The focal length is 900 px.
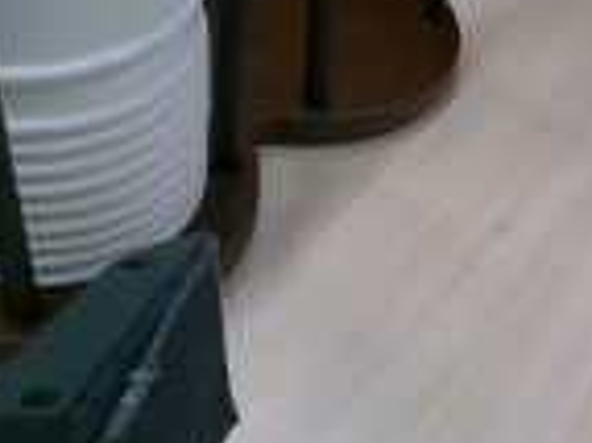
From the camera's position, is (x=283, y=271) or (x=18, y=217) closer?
(x=18, y=217)

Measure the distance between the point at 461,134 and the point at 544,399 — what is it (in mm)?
97

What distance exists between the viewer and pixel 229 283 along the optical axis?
0.739 feet

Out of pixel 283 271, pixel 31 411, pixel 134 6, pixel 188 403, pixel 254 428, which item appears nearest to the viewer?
pixel 31 411

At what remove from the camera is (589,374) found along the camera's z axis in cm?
21.1

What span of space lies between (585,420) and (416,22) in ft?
0.49

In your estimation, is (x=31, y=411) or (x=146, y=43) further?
(x=146, y=43)

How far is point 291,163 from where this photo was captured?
0.26m

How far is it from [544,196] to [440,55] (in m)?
0.06

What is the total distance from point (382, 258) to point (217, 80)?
0.201ft

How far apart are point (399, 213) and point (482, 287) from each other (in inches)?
1.29

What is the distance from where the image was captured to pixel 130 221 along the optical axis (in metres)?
0.20

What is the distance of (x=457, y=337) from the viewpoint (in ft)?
0.71

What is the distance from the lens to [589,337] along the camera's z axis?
21.9 centimetres

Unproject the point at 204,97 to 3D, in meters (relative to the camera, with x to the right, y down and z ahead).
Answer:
(-0.020, -0.028, 0.210)

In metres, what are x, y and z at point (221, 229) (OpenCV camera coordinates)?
(-0.017, 0.002, 0.223)

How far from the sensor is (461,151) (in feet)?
0.88

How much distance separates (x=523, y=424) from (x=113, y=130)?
110 mm

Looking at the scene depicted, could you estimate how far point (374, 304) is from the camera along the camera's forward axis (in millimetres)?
223

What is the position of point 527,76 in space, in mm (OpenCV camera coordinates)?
(79, -49, 298)

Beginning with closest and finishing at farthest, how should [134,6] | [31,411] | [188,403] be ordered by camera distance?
[31,411]
[188,403]
[134,6]

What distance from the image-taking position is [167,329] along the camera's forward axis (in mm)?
86
